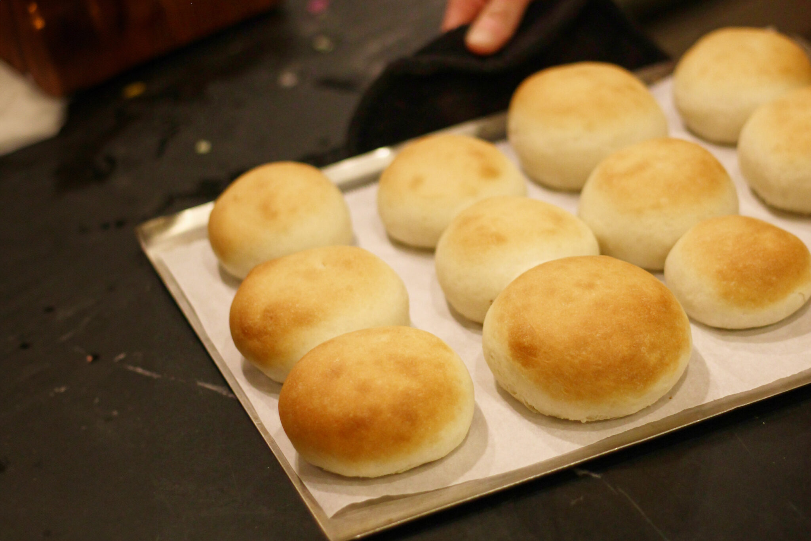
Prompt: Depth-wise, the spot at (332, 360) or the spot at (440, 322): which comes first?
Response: spot at (332, 360)

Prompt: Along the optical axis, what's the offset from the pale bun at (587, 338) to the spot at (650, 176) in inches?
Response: 3.2

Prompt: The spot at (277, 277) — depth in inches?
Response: 19.8

